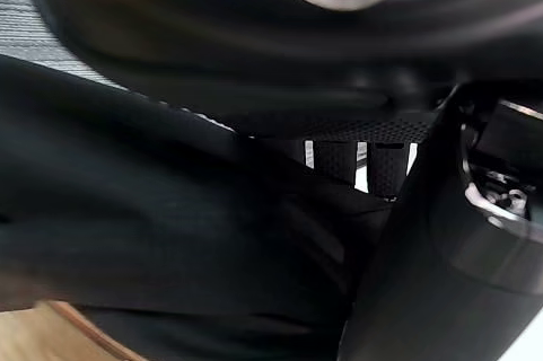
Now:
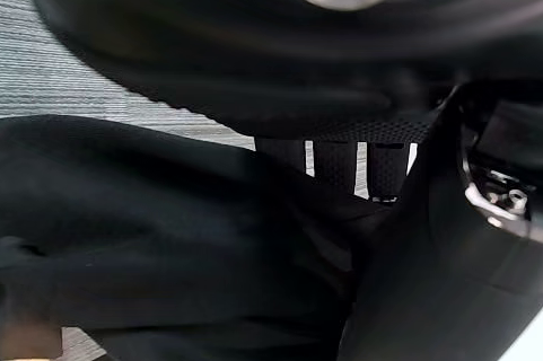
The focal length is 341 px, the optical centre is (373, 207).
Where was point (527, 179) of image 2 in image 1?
on the gripper
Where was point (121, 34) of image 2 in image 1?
on the gripper
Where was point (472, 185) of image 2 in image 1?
on the gripper
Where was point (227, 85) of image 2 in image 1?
on the gripper
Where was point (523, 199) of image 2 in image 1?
on the gripper
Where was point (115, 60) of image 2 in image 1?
on the gripper
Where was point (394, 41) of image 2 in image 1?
on the gripper
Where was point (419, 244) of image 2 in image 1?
on the gripper
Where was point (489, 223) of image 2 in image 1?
on the gripper
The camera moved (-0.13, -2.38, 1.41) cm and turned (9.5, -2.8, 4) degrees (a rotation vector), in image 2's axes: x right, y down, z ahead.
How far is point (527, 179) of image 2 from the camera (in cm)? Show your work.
Match in image 1: it moves with the camera, so can't triangulate
Depth by eye ≈ 6.7 cm
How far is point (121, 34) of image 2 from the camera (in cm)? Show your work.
Match in image 1: it moves with the camera, so can't triangulate
Depth by eye ≈ 5.2 cm
